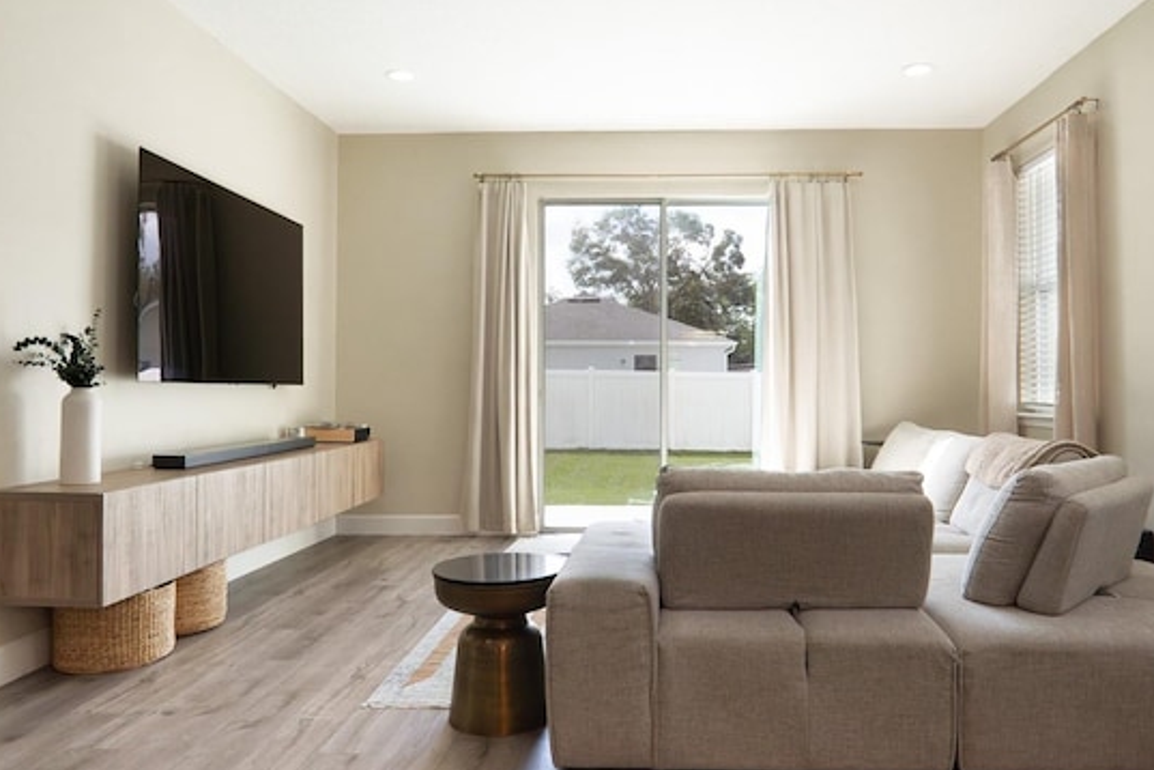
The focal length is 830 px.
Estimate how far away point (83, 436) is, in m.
2.895
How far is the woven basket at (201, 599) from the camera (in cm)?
344.3
